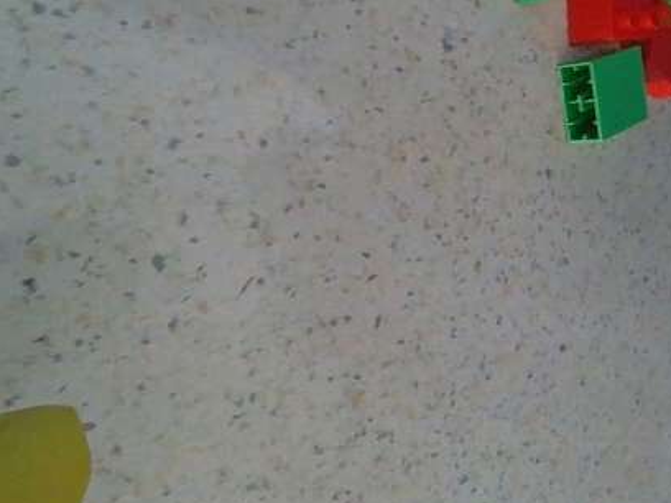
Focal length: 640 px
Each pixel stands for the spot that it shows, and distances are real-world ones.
Pixel <178, 230> and pixel <650, 283> are 0.240 m apart.
Pixel <178, 230> is at a depth of 0.160 m.
Measured from the camera, the closer of pixel <189, 401> and pixel <650, 283> is pixel <189, 401>.
From the viewpoint of this photo, pixel <12, 119> is 0.136 m away.
